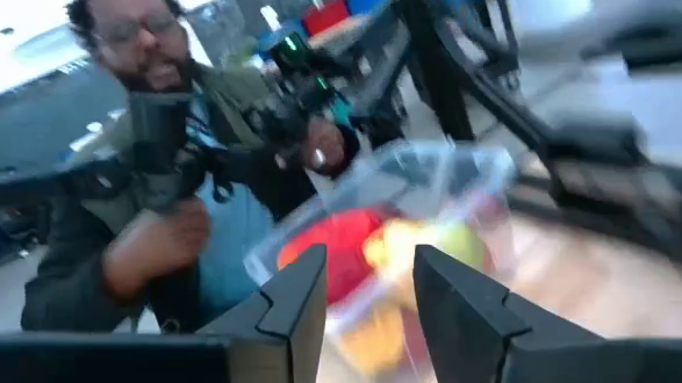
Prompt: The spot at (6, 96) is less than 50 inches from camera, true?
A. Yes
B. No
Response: B

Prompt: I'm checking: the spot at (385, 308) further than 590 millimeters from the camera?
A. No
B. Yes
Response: A

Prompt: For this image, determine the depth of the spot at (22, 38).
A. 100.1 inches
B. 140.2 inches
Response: A

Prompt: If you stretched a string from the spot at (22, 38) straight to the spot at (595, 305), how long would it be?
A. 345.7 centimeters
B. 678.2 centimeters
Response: A

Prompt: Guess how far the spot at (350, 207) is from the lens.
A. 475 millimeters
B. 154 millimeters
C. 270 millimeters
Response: A

